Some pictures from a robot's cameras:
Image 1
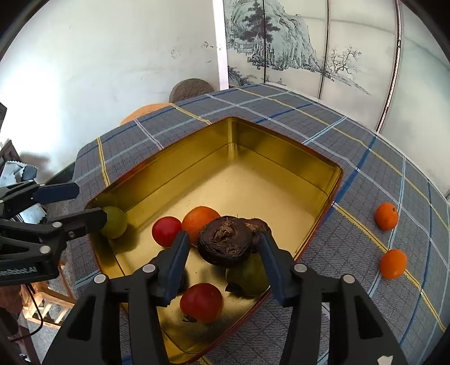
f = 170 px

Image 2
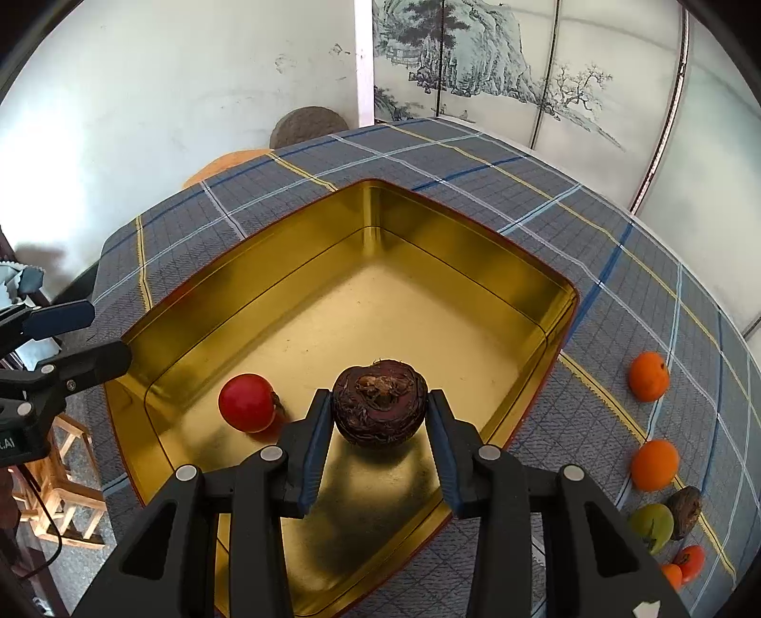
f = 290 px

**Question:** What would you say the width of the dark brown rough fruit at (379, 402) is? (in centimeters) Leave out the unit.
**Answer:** 3.6

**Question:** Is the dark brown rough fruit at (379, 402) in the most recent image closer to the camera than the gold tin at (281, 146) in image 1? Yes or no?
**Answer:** yes

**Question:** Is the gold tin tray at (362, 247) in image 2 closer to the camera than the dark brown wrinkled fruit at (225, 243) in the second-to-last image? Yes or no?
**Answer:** no

